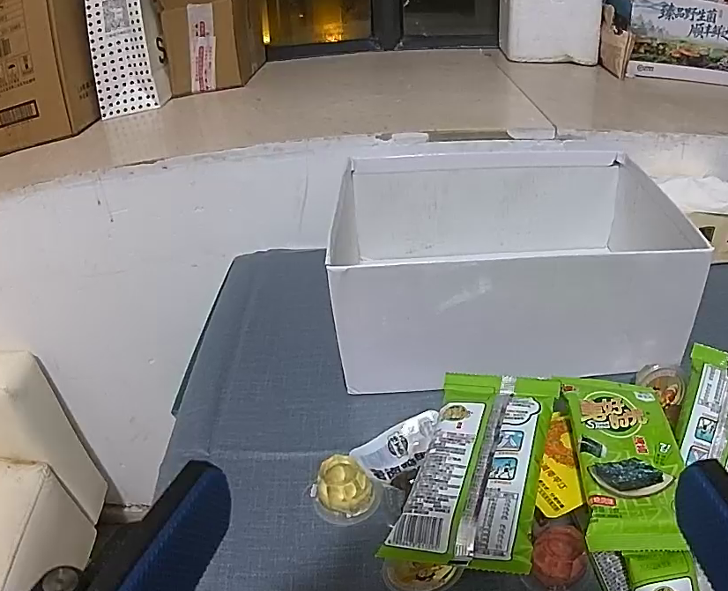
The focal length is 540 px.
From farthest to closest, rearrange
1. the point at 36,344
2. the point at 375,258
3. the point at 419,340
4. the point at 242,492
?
1. the point at 36,344
2. the point at 375,258
3. the point at 419,340
4. the point at 242,492

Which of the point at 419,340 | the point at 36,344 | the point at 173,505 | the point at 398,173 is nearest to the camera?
the point at 173,505

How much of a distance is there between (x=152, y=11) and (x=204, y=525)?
862 millimetres

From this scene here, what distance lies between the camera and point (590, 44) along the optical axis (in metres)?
0.799

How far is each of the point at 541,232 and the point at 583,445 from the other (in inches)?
12.32

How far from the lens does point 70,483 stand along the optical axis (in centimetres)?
78.1

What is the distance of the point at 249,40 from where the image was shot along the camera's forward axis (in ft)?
2.838

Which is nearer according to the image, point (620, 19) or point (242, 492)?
point (242, 492)

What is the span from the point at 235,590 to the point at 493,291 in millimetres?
260

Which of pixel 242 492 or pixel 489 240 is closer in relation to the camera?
pixel 242 492

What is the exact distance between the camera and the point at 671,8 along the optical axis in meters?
0.686

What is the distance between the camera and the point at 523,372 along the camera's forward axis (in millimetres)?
406

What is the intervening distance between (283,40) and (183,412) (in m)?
0.836

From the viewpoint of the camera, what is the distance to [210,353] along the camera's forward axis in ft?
1.594

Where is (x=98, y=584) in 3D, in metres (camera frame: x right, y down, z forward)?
(-0.045, 0.045, 0.071)

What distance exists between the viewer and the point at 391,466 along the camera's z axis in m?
0.358

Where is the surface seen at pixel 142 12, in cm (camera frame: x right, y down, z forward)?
(-35.5, -42.4, 69.9)

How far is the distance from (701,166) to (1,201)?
886mm

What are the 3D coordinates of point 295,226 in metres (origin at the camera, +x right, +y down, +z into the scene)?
(-0.079, -0.078, 0.613)

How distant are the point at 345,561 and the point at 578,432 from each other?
0.537 ft

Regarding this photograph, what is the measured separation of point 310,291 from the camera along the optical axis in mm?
552

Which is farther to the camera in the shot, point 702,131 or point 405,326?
point 702,131

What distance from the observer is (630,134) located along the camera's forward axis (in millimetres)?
534
